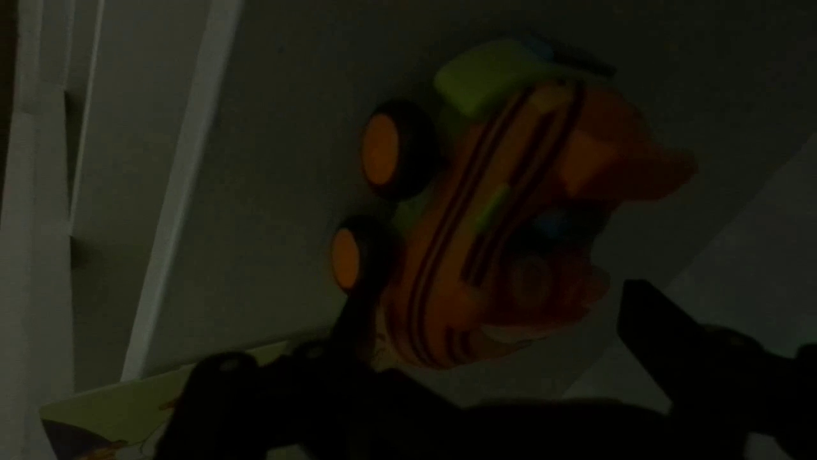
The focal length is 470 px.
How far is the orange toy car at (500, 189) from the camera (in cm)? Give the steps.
Actual span ≈ 9.6 cm
Opposite edges: (380, 323), (596, 84)
Span in pixels = sqrt((596 - 380)^2 + (323 - 84)^2) = 322 px
Distance from the camera = focal length * actual span / span in pixels = 470 * 9.6 / 322 = 14.0 cm
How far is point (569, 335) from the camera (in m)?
0.371
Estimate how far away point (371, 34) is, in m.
0.122
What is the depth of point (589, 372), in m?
0.470
